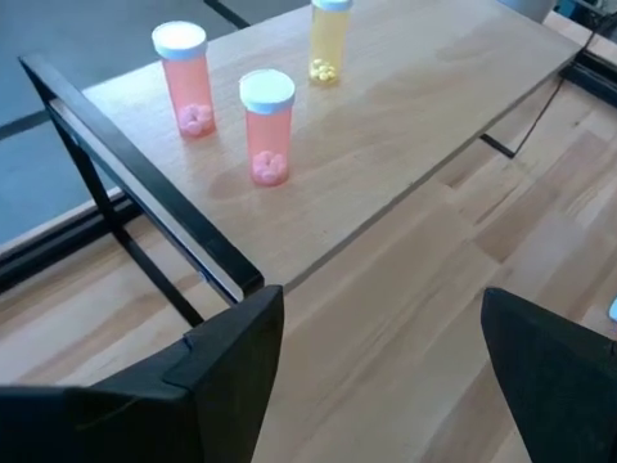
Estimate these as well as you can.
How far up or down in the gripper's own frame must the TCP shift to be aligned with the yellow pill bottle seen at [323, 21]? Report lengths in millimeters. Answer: Move 94 millimeters up.
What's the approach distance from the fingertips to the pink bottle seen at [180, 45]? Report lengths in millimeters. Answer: 132 millimeters.
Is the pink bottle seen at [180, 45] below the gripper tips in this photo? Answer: No.
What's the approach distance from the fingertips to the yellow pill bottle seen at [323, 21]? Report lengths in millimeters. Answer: 208 millimeters.
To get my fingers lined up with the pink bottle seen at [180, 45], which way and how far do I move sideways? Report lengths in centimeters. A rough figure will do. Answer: 10 centimeters to the left.
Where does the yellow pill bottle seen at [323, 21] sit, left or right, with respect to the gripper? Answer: Should be left.
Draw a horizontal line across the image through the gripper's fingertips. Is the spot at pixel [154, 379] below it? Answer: Yes.
